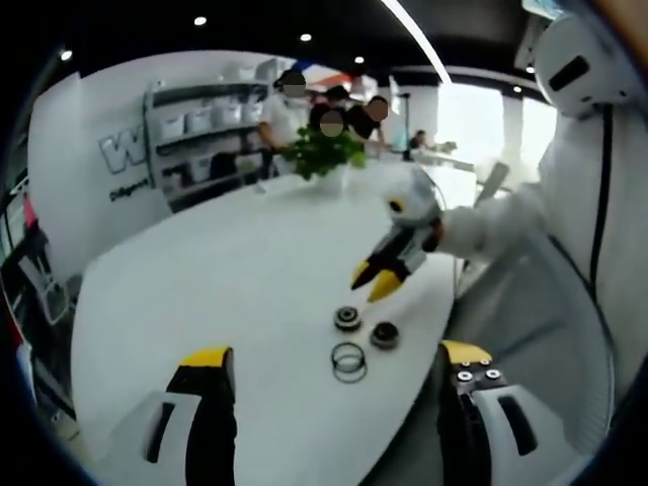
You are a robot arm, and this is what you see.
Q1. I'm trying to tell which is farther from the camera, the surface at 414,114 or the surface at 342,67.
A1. surface at 414,114

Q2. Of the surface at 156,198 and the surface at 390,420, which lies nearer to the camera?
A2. surface at 390,420

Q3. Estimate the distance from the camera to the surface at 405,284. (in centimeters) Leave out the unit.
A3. 39.0

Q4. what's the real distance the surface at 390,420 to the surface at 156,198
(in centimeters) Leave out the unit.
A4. 152.6

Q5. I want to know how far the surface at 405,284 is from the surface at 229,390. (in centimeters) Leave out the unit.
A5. 36.9

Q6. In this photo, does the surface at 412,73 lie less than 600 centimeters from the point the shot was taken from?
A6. yes

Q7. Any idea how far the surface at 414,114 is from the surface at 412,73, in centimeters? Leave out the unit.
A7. 114.4

